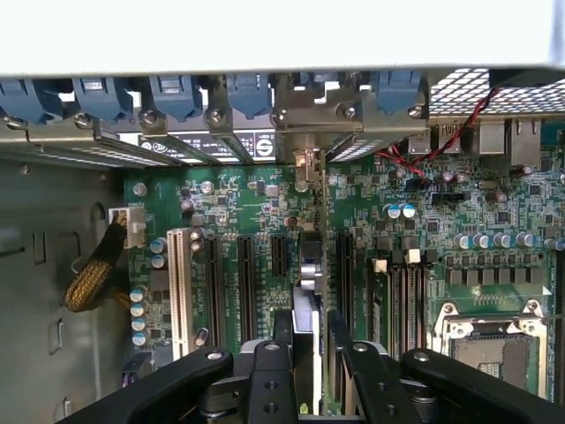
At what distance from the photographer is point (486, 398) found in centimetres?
7.9

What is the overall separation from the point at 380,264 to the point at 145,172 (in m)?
0.152

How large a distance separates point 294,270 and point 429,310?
0.298 feet

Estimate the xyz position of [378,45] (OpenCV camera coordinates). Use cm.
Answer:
(1.8, -3.2, 6.4)

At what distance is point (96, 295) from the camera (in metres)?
0.155

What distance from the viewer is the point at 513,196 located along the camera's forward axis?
0.219 metres

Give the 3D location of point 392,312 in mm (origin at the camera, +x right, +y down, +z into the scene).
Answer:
(70, 61, 220)

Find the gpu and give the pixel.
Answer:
(310, 291)

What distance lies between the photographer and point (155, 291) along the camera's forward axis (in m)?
0.215

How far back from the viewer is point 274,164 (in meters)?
0.214

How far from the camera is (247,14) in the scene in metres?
0.063

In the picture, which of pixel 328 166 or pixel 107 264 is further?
pixel 328 166

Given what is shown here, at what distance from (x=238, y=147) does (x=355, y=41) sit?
0.085 metres

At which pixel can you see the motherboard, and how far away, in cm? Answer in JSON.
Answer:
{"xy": [494, 256], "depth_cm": 21.9}

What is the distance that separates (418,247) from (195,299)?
144 mm

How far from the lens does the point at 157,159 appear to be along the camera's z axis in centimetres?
17.5

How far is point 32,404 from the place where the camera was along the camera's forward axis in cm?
14.3

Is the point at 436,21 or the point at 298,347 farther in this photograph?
the point at 298,347

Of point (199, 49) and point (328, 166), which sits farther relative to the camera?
point (328, 166)
